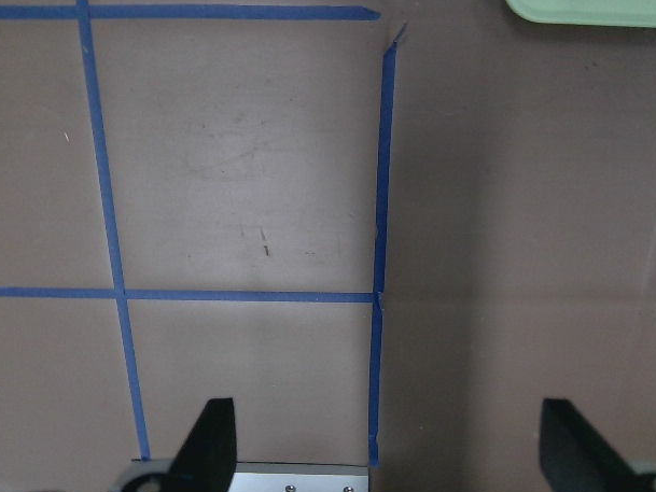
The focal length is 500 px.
Prompt: hey which is further back, the spot at pixel (150, 31) or the spot at pixel (546, 366)
Response: The spot at pixel (546, 366) is further away.

Prompt: Can you tell how far the spot at pixel (476, 46) is from the camera?
Response: Roughly 39.0 cm.

Prompt: the depth at the spot at pixel (645, 398)?
Response: It's roughly 48.3 cm from the lens.

Prompt: Has the spot at pixel (539, 143) got more than 29 cm of space between it and the camera? Answer yes or no.
Response: Yes.

